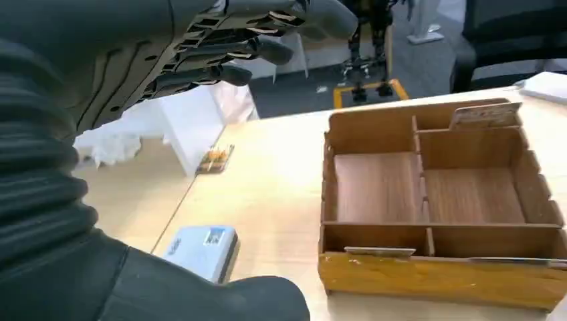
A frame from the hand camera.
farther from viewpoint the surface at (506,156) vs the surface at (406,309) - The surface at (506,156).
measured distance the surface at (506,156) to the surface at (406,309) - 9.6 inches.
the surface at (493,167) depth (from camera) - 15.4 inches.
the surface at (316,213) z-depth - 16.7 inches.
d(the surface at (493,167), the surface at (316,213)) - 9.8 inches.
